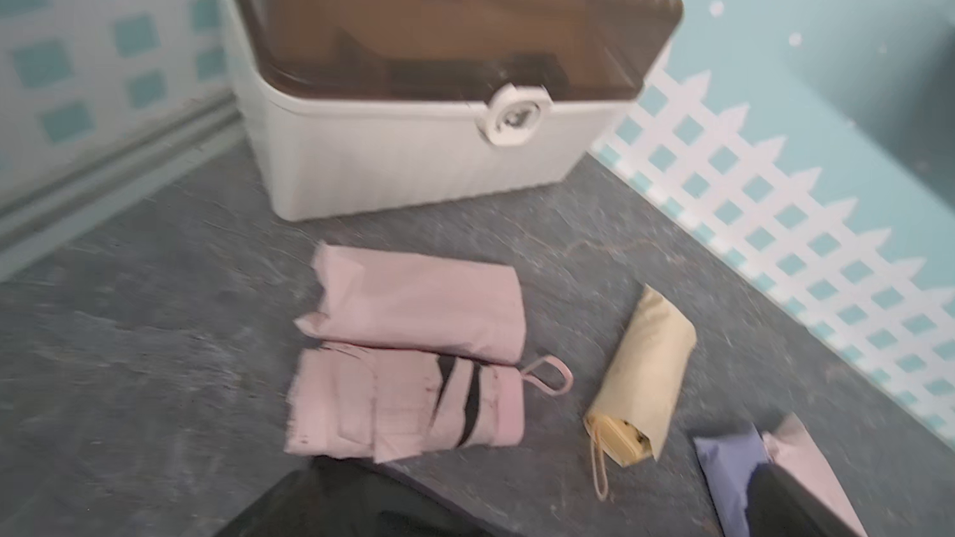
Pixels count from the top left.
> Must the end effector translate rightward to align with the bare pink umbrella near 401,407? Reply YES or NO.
NO
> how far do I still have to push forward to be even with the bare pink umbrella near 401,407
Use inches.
5
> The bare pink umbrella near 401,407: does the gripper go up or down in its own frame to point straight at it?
down
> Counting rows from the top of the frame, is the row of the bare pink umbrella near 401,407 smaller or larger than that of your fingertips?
smaller
